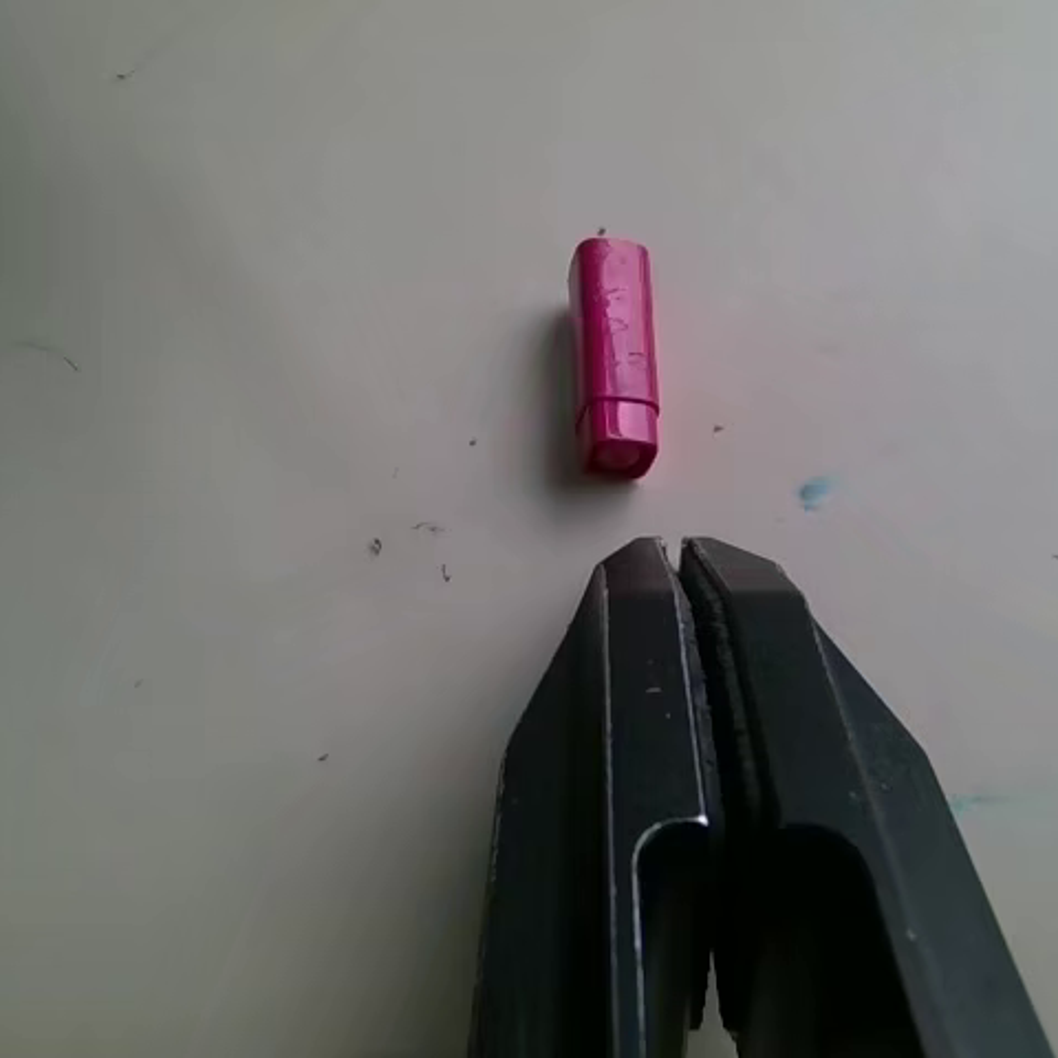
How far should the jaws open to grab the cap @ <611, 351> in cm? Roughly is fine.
1

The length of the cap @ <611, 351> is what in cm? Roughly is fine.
3

